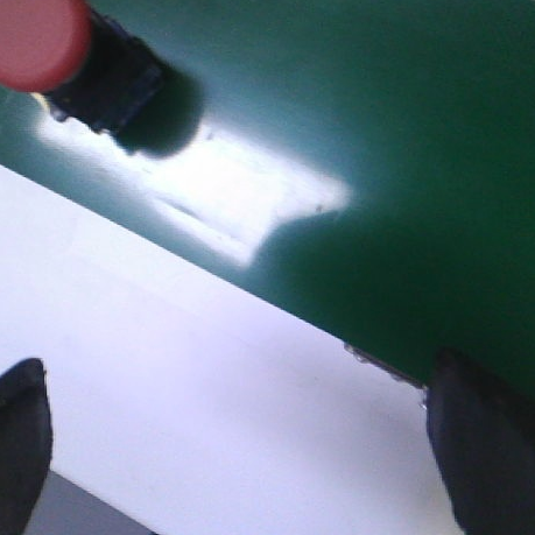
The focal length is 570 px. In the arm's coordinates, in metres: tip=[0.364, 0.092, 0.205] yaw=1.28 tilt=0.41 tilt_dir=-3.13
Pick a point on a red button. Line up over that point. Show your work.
Red button: at (28, 21)
Spot straight below the gripper: (295, 312)
Error right in the picture ≈ -0.066 m
Error up in the picture ≈ 0.098 m
Picture right, in the arm's axes = (cos(yaw), sin(yaw)) = (cos(1.28), sin(1.28)) = (0.287, 0.958)
Picture up, in the arm's axes = (-sin(yaw), cos(yaw)) = (-0.958, 0.287)
Move = error right * picture right + error up * picture up = -0.066 * (0.287, 0.958) + 0.098 * (-0.958, 0.287) = (-0.113, -0.035) m
New position = tip + move = (0.364, 0.092) + (-0.113, -0.035) = (0.251, 0.057) m
Distance to move = sqrt((-0.113)^2 + (-0.035)^2) = 0.118 m
Lined up already (within 0.02 m)? 0.118 >= 0.02, so no
